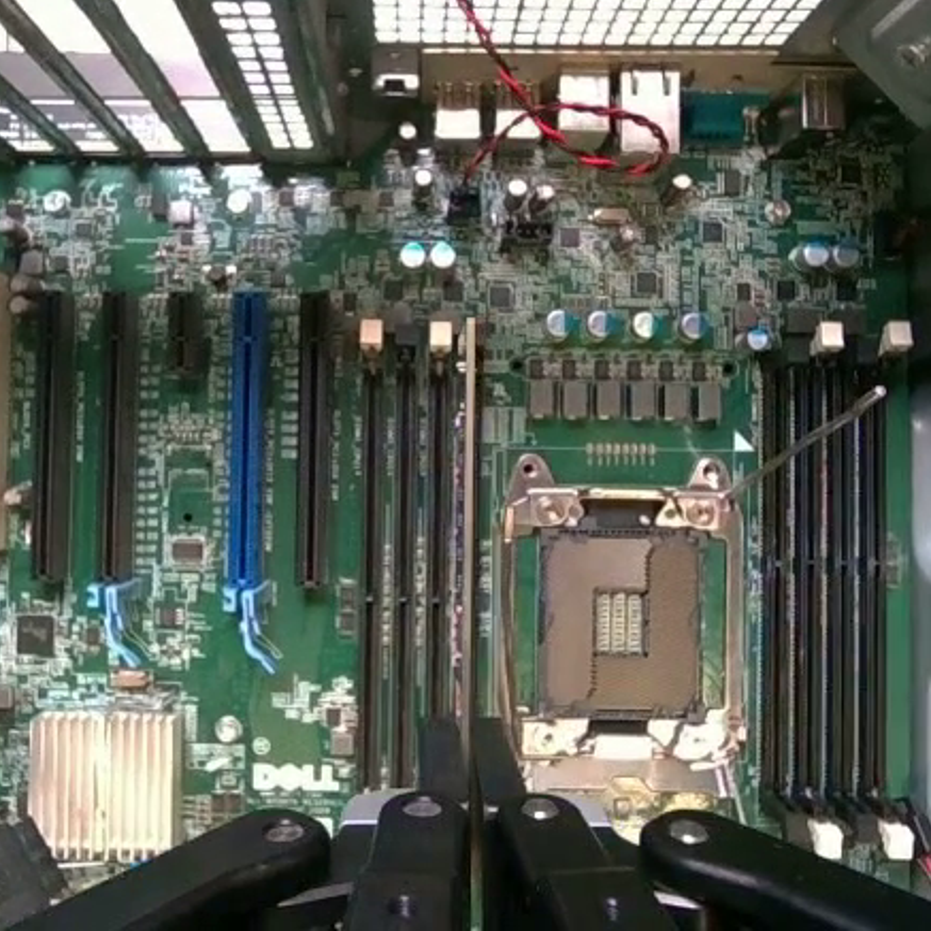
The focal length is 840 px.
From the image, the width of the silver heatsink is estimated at 0.046 metres.
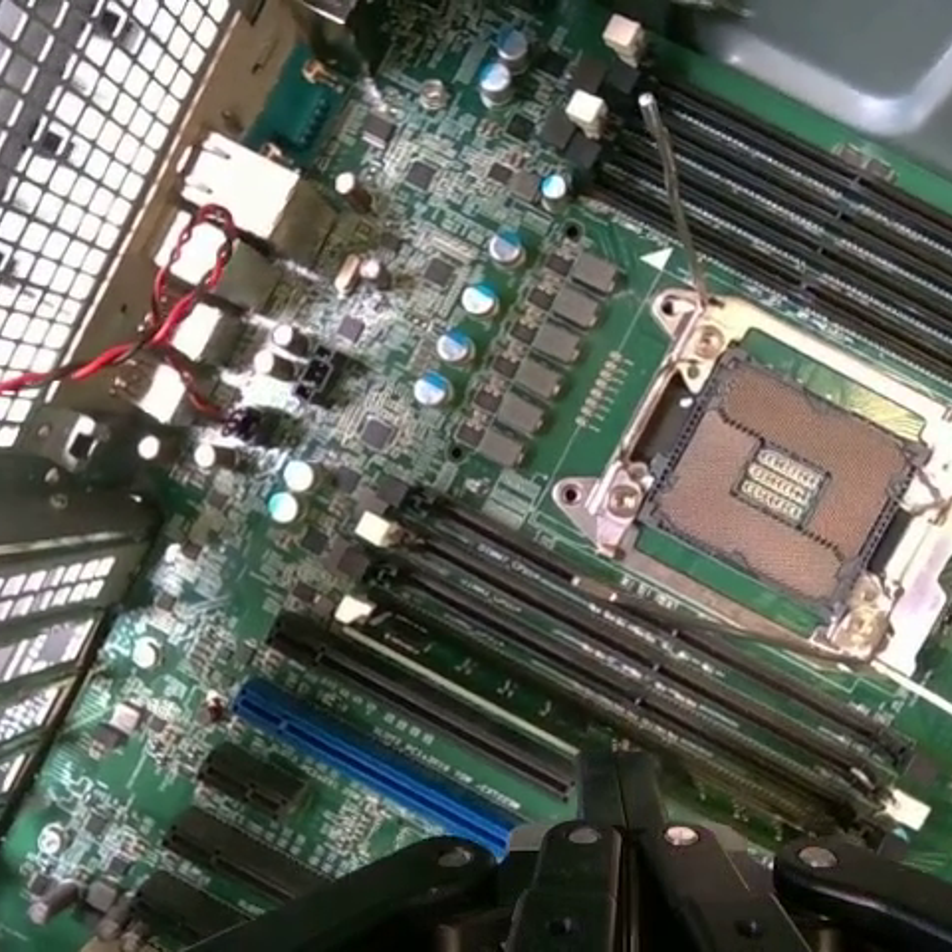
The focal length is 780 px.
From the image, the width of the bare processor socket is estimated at 0.059 metres.
